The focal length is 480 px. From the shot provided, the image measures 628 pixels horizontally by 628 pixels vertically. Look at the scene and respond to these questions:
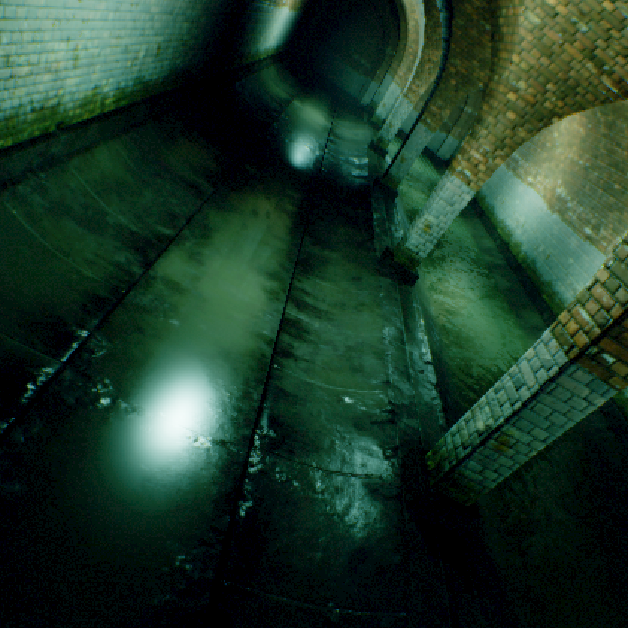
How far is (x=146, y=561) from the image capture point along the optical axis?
2990 millimetres

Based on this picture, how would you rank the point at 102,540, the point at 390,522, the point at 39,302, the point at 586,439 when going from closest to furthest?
1. the point at 102,540
2. the point at 390,522
3. the point at 39,302
4. the point at 586,439

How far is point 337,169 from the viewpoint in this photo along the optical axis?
1383 cm

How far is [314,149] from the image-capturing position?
1484 cm

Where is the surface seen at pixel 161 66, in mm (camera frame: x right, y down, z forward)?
(-2322, -3701, 7962)

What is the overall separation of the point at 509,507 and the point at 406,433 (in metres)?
1.78

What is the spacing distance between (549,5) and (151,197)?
527 centimetres

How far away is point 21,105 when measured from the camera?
4.69 m

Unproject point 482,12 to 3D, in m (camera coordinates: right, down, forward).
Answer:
(3.27, -5.70, 10.02)

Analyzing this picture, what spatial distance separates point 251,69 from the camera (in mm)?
15812

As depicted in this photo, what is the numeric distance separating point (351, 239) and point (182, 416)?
19.8ft

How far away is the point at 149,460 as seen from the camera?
3.63m

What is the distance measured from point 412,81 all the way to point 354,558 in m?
15.8

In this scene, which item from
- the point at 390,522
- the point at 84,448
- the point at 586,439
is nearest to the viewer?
the point at 84,448

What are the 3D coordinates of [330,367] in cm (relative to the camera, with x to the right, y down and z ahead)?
(20, 68, 562)

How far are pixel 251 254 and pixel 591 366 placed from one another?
5.16 meters

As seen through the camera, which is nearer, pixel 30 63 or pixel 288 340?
pixel 30 63

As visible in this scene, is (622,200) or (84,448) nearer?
(84,448)

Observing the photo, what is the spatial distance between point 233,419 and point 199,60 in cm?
807

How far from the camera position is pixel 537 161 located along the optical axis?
16606 mm

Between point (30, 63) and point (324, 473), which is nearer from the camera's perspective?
point (324, 473)

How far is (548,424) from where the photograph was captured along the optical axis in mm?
3475

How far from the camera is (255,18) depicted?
13.3 metres
